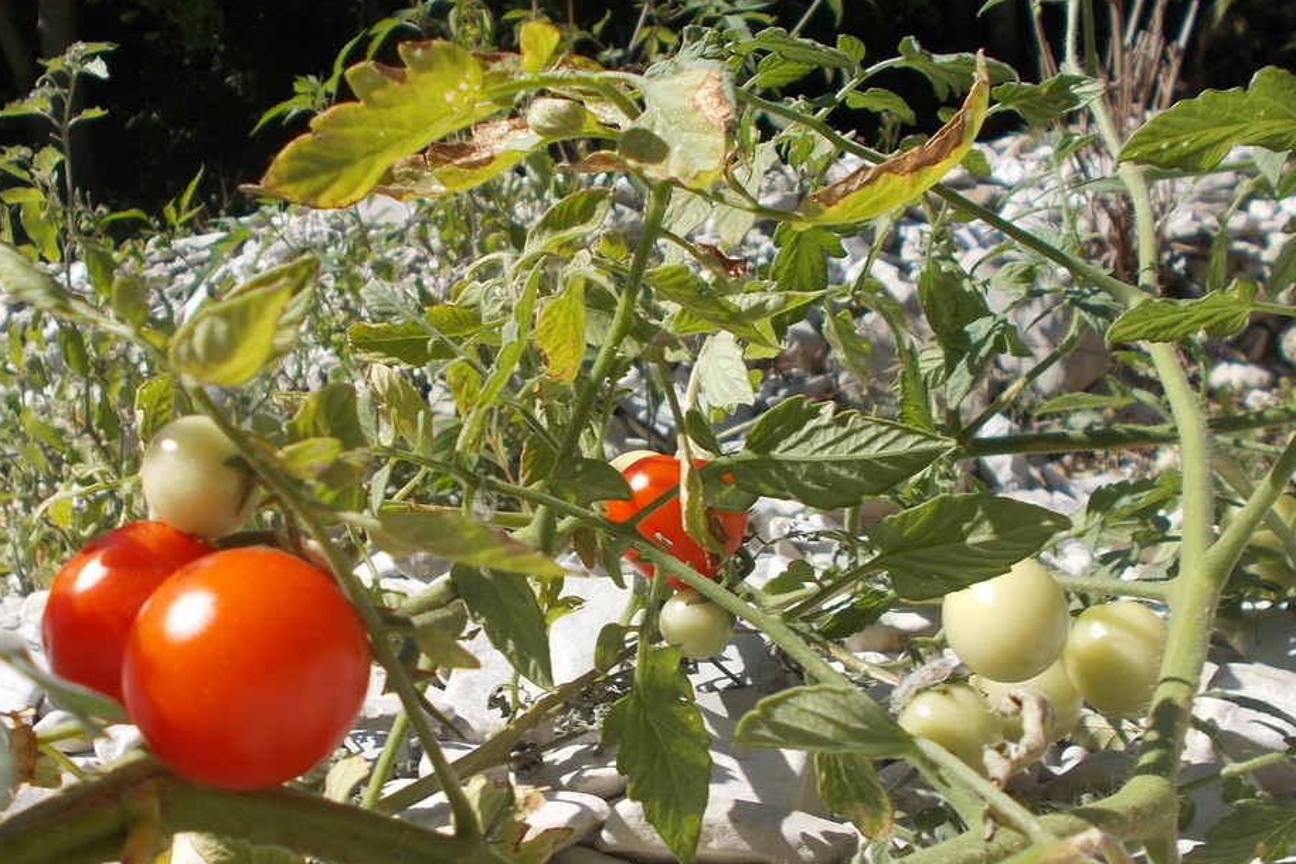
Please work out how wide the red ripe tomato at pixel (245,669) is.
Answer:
~28 mm
